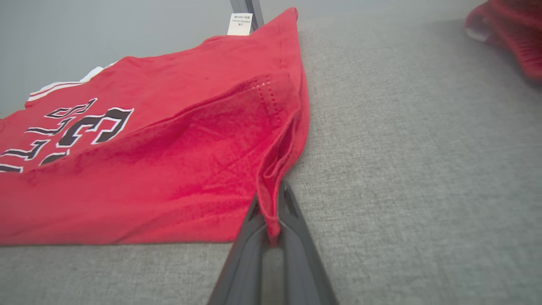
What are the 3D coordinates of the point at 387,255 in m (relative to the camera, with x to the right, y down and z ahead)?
(0.044, 0.033, 0.077)

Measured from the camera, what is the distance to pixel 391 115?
0.382 ft

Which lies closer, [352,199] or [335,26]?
[352,199]

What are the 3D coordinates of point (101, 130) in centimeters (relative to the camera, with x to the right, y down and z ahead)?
(-13.9, -3.2, 16.8)

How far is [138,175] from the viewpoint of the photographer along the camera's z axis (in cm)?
12.0

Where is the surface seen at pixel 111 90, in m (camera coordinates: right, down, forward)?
(-0.170, -0.084, 0.217)

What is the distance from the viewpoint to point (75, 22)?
20.73 inches

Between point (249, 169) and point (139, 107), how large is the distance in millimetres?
133

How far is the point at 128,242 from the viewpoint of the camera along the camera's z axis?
102 mm

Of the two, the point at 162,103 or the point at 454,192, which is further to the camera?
the point at 162,103

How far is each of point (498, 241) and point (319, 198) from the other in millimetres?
67

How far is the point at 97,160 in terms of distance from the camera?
0.419ft

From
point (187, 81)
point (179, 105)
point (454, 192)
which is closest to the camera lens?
point (454, 192)

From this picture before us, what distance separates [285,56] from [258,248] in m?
0.162

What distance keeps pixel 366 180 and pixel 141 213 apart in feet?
0.362

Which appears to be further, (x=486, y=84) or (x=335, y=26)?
(x=335, y=26)

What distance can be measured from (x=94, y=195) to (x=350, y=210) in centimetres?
14.1

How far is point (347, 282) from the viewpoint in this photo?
0.075m

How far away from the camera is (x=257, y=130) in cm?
11.0

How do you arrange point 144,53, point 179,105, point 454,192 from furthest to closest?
point 144,53 → point 179,105 → point 454,192

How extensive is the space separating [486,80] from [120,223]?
0.731ft

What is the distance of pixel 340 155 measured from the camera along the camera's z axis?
0.106 metres

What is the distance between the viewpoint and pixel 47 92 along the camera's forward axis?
0.284m
